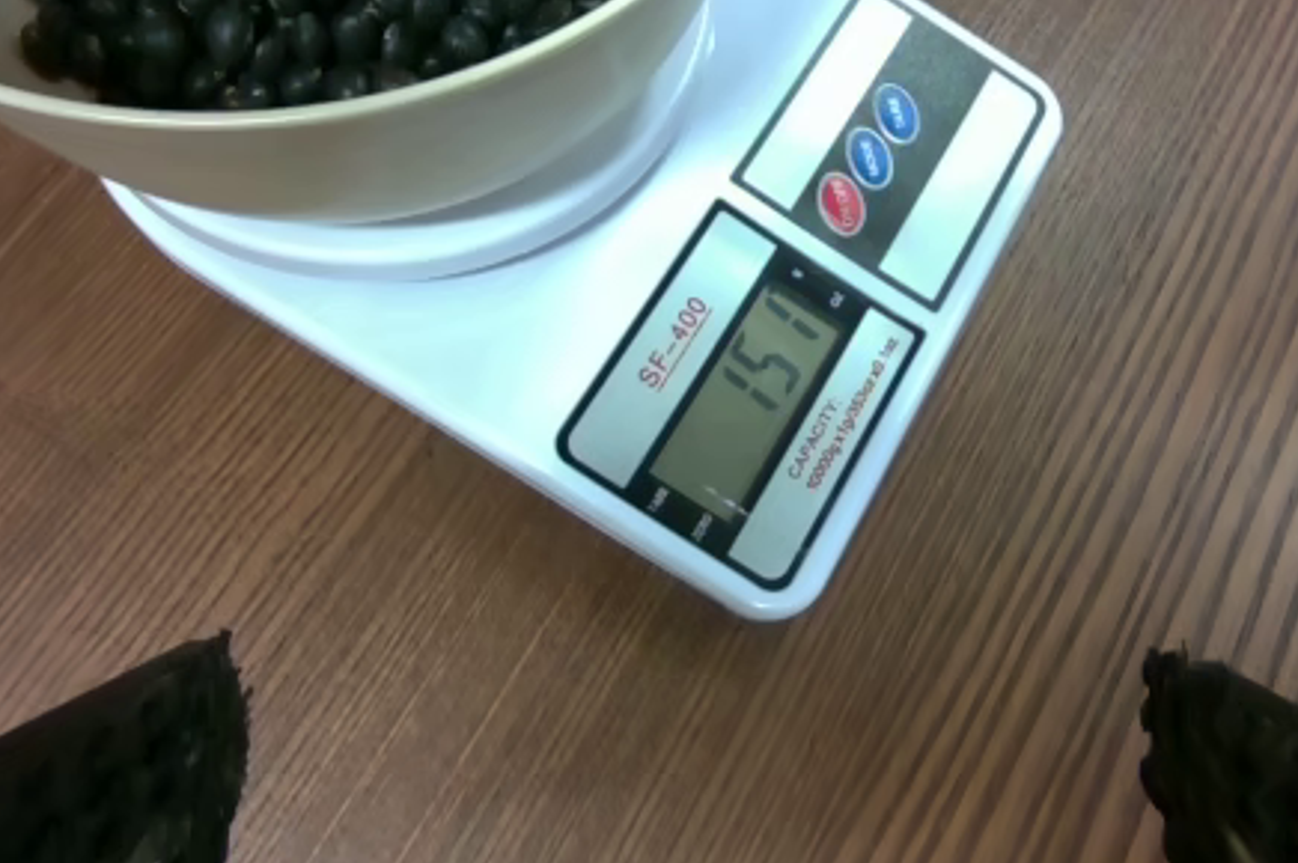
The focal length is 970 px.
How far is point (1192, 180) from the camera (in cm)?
25.8
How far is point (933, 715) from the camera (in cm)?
20.9
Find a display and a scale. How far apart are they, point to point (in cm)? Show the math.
Display: pixel (763, 373), depth ≈ 20.9 cm
Scale: pixel (671, 322), depth ≈ 20.8 cm
Gap in the image plane ≈ 2.3 cm
Depth gap = 20.9 - 20.8 = 0.1 cm
Straight-line distance = √(gap in the image plane² + depth gap²) = √(2.3² + 0.1²) = 2.3 cm
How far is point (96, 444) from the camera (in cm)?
21.1
